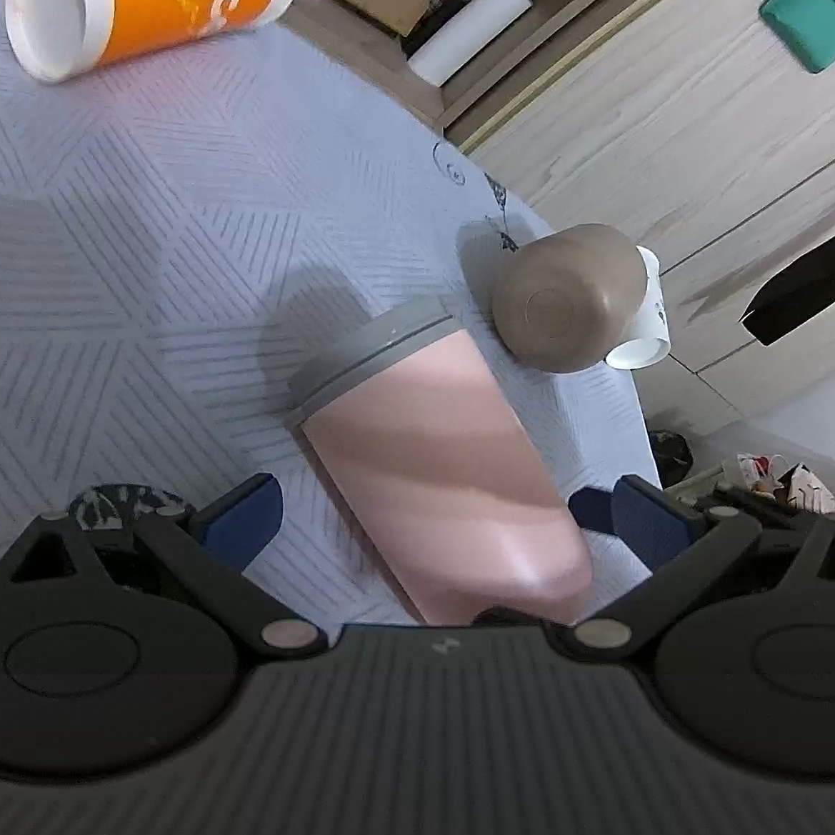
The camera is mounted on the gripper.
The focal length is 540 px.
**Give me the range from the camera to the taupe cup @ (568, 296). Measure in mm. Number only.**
266

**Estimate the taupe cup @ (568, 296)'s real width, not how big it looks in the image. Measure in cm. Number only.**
7.2

